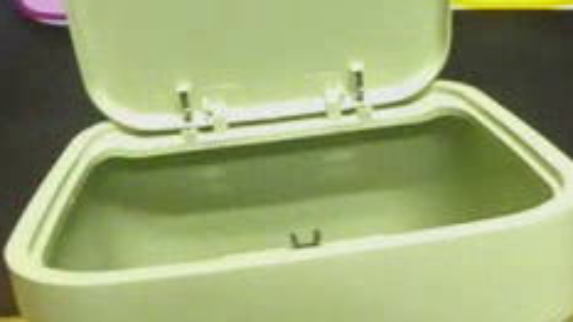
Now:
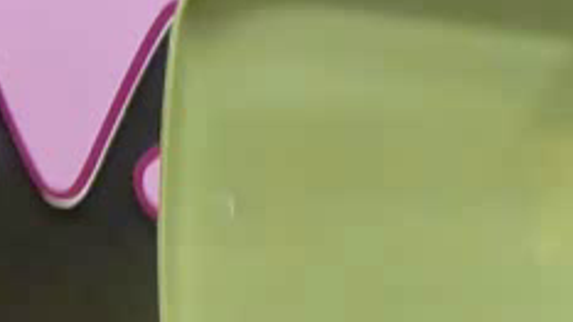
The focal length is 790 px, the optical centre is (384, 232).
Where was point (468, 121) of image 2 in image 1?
out of view
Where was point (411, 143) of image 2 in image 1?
out of view
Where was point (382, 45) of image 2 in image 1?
out of view
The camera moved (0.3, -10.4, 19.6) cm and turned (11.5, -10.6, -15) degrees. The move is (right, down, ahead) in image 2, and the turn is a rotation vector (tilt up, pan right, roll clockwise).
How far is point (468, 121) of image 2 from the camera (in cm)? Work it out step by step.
Match in image 1: out of view, so can't triangulate
Depth ≈ 17.3 cm
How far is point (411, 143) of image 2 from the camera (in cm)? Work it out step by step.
Match in image 1: out of view, so can't triangulate
Depth ≈ 17.6 cm
